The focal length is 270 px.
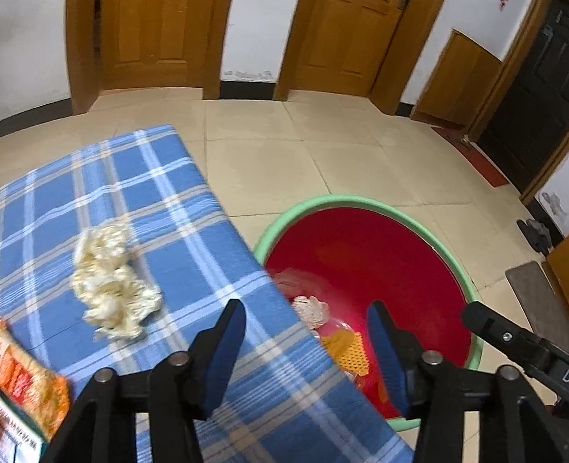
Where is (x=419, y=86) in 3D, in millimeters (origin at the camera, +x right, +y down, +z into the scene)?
(1030, -1155, 1744)

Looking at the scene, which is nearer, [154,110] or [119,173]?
[119,173]

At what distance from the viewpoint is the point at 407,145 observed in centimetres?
161.9

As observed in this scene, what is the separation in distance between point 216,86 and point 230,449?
1.724 metres

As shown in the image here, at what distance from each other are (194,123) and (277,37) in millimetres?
693

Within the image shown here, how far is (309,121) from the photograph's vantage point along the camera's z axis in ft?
5.024

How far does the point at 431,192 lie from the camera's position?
4.311 ft

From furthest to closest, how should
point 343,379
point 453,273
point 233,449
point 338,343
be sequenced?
point 338,343 > point 453,273 > point 343,379 > point 233,449

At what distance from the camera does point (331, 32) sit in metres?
1.508

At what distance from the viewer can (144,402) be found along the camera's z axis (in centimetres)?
6.4

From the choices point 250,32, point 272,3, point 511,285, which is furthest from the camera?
point 250,32

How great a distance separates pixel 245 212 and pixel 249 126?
630 millimetres

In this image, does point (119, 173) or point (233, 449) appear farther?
point (119, 173)

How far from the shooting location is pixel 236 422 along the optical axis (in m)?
0.130

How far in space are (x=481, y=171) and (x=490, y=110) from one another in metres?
0.779

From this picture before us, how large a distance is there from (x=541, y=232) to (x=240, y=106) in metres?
2.198

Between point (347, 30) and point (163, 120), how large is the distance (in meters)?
1.376

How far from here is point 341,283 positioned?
42.7 cm

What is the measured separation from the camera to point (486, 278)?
3.229 ft

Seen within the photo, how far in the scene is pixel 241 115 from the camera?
1441 millimetres

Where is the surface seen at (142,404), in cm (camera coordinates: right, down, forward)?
(-4.6, 5.3, 6.5)

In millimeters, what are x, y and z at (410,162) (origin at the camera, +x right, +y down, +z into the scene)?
(744, -414, 1473)
